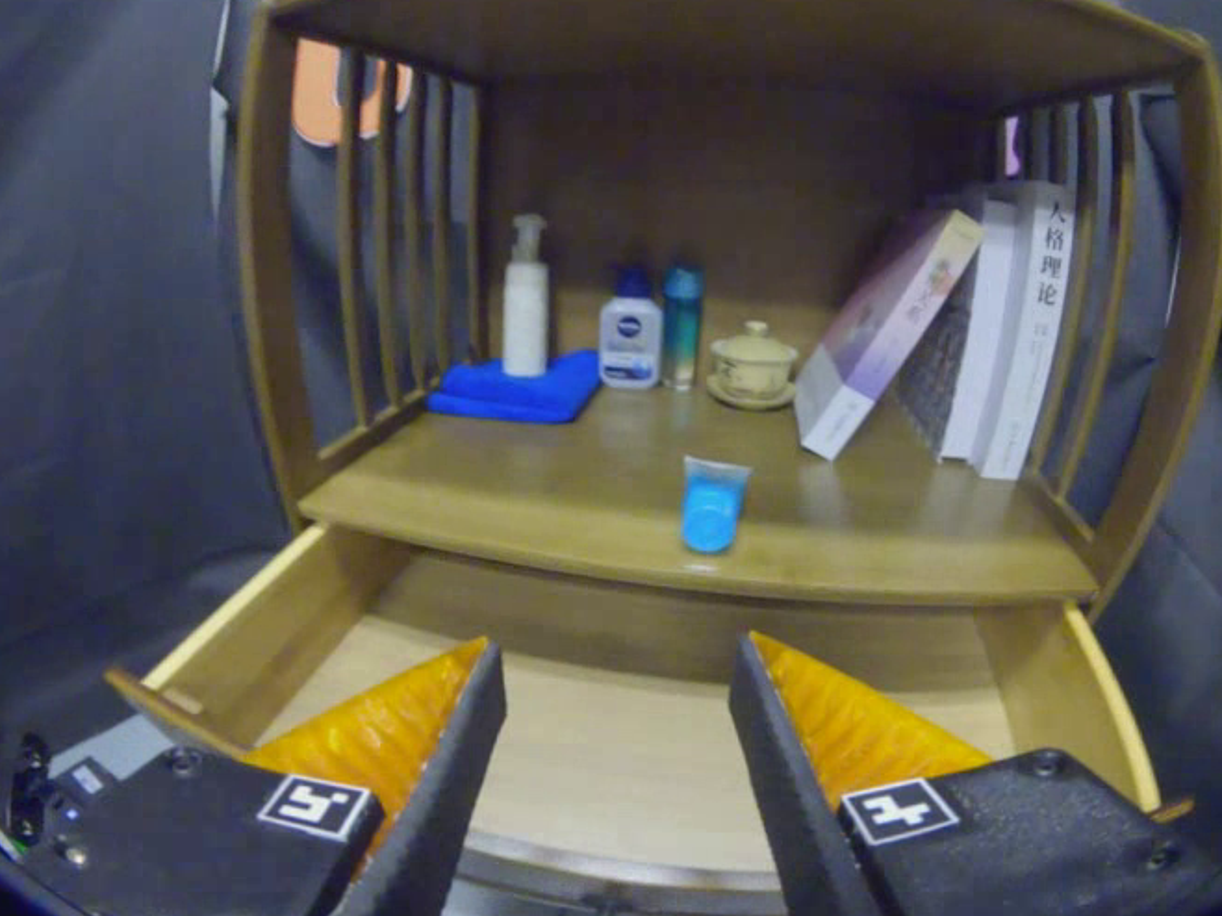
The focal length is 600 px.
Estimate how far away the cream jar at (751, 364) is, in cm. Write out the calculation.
True size ≈ 8.4 cm
Endpoints: (706, 362), (795, 367)
Apparent size = √((795 − 706)² + (367 − 362)²) = 89 px
Distance = focal length × true size ÷ apparent size = 600 × 8.4 ÷ 89 = 56.6 cm
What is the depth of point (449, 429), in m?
0.485
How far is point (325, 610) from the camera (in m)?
0.356
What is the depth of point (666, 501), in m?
0.386
